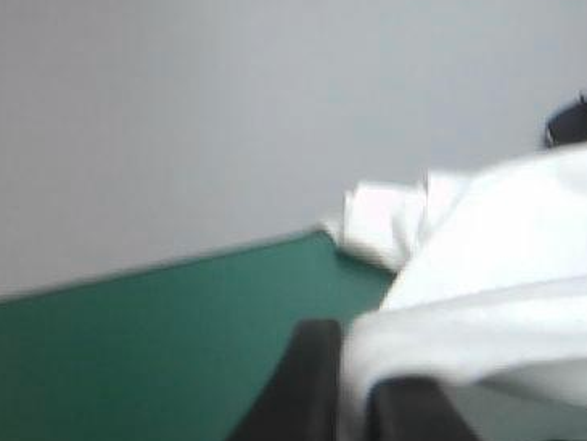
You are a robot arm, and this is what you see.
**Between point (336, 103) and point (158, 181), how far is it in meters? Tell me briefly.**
approx 0.31 meters

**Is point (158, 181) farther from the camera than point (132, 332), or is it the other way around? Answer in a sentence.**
Point (158, 181) lies farther out.

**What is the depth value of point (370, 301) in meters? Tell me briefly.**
0.44 meters or so.

